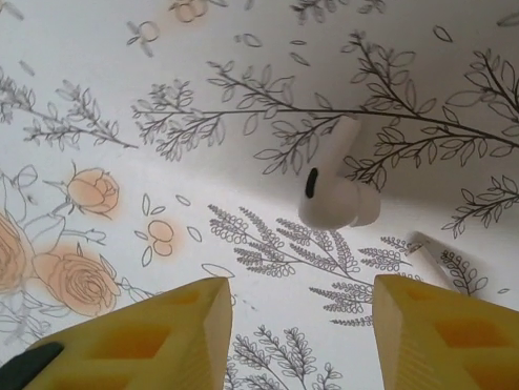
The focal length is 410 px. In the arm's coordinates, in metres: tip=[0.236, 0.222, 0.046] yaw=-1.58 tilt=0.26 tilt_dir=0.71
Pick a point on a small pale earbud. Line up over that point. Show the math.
Small pale earbud: pixel (337, 202)
Where the gripper would land: (319, 227)
Offset right in the image ≈ 0.006 m
Offset up in the image ≈ 0.013 m
Image right, in the arm's axes = (cos(yaw), sin(yaw)) = (cos(-1.58), sin(-1.58)) = (-0.009, -1.000)
Image up, in the arm's axes = (-sin(yaw), cos(yaw)) = (1.000, -0.009)
Move = offset right · image right + offset up · image up = 0.006 · (-0.009, -1.000) + 0.013 · (1.000, -0.009) = (0.013, -0.006) m
Target = tip + move = (0.236, 0.222) + (0.013, -0.006) = (0.249, 0.216) m
Distance to move = √(0.013² + (-0.006)²) = 0.014 m
Lined up before the move (within 0.02 m)? 0.014 < 0.02, so yes
